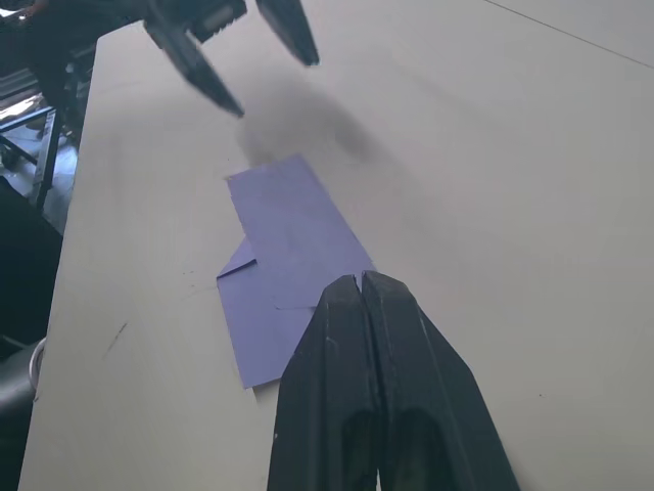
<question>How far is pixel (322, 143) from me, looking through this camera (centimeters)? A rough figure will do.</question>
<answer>26 cm</answer>
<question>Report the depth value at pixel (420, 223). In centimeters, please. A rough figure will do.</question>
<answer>20 cm</answer>
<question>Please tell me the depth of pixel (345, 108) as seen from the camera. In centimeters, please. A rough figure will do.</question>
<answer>28 cm</answer>
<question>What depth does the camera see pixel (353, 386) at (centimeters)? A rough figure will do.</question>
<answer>6 cm</answer>
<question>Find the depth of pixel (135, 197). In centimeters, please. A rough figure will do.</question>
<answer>28 cm</answer>
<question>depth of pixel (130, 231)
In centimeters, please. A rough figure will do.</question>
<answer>25 cm</answer>
